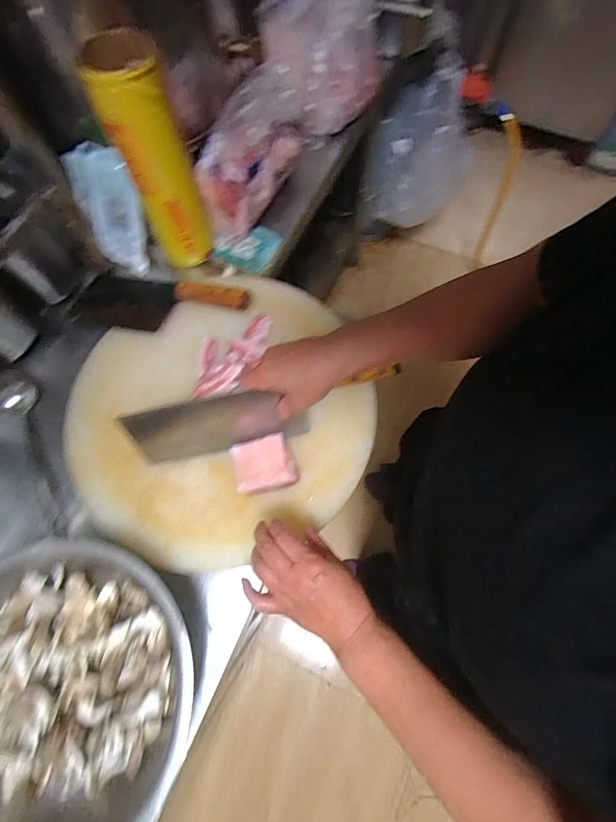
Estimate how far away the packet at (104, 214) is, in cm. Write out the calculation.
Endpoints: (82, 142), (141, 276)
True size ≈ 22.0 cm
Size in pixels = √((141 − 82)² + (276 − 142)²) = 146 px
Focal length ≈ 380 px
Depth = focal length × true size / size in pixels = 380 × 22.0 / 146 = 57.3 cm
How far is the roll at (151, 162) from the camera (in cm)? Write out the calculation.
Endpoints: (108, 30), (182, 269)
True size ≈ 34.0 cm
Size in pixels = √((182 − 108)² + (269 − 30)²) = 250 px
Depth = focal length × true size / size in pixels = 380 × 34.0 / 250 = 51.7 cm
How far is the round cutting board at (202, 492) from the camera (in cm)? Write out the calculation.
Endpoints: (63, 424), (377, 424)
True size ≈ 41.6 cm
Size in pixels = 377 − 63 = 314 px
Depth = focal length × true size / size in pixels = 380 × 41.6 / 314 = 50.3 cm
